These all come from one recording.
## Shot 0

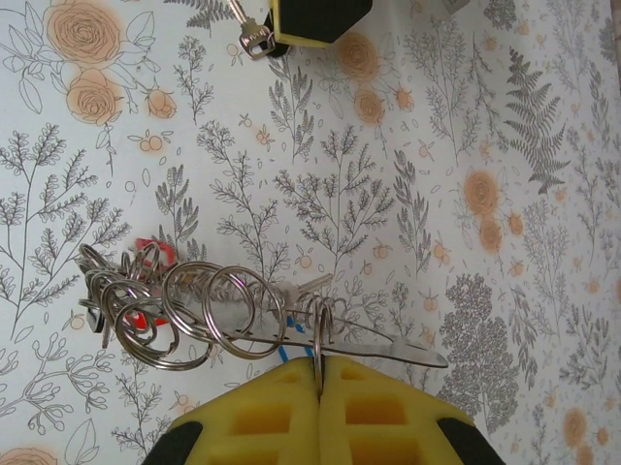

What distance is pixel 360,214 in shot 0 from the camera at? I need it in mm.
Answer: 305
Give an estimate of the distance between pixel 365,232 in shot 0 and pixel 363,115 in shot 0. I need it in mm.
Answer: 95
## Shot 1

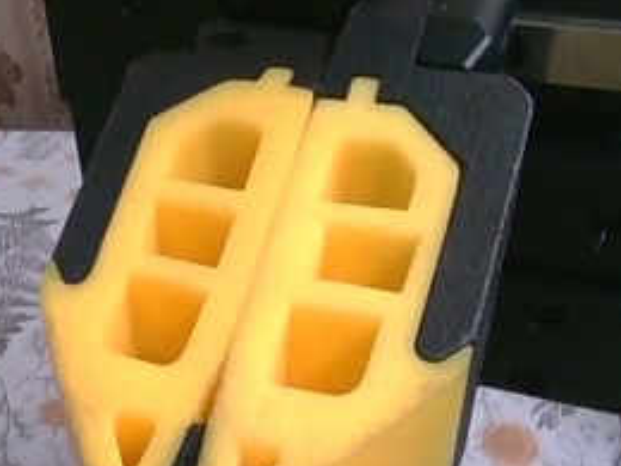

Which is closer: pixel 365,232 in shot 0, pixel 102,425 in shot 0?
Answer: pixel 102,425 in shot 0
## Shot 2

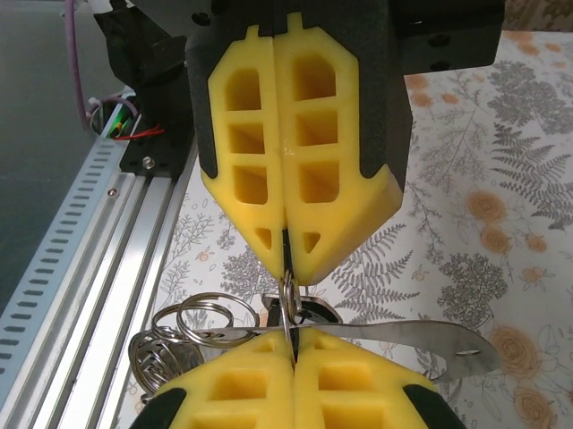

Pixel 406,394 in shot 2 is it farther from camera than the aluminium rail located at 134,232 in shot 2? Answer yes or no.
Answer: No.
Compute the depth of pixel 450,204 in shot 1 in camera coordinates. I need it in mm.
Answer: 110
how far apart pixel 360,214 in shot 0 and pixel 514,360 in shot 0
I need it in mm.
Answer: 227
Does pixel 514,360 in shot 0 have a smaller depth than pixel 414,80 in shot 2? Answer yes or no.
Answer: Yes.
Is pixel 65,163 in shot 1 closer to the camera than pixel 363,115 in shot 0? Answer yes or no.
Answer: No.
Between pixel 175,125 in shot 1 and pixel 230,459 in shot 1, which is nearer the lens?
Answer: pixel 230,459 in shot 1
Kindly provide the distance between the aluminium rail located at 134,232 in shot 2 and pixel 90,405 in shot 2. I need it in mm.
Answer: 156
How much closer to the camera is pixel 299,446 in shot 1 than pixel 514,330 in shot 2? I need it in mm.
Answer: 199
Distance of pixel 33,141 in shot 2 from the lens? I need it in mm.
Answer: 428
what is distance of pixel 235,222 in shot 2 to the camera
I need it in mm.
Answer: 96
